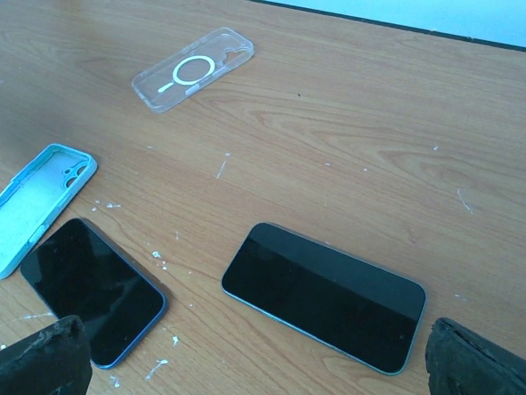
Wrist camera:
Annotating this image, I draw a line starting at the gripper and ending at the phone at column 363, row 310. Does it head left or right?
Right

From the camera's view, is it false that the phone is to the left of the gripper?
Yes

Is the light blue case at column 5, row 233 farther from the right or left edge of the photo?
Right

